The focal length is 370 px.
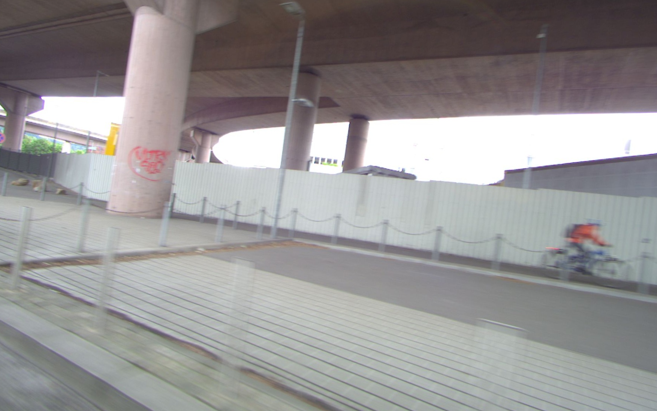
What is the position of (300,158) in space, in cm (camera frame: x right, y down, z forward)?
(-184, -289, 2404)

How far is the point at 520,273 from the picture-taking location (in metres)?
10.1

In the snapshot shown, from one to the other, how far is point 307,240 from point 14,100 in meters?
54.7

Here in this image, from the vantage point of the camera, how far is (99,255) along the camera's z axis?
20.6 ft

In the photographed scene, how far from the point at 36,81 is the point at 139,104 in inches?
1598

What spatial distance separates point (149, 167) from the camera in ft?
41.7

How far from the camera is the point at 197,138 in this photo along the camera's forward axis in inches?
2074

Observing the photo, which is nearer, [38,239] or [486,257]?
[38,239]

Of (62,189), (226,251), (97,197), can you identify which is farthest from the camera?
(62,189)

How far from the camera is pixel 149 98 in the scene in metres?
12.7

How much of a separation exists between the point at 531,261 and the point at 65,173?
3152 cm

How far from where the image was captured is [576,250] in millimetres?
9601

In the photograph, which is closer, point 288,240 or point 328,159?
point 288,240

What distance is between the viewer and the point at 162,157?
42.6ft

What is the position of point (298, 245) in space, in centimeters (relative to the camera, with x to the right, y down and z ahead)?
(-89, 115, 1108)

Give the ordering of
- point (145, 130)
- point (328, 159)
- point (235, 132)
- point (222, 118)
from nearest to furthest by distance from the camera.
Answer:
point (145, 130) → point (222, 118) → point (235, 132) → point (328, 159)

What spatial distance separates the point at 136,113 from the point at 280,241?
671cm

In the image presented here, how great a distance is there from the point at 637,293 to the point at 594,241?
1.47 meters

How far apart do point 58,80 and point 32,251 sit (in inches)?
1704

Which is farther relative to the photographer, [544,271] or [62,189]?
[62,189]

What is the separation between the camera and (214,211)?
1763cm

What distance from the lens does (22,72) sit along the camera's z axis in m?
43.3

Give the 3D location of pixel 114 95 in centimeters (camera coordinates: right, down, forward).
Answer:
(-2388, -1184, 4139)
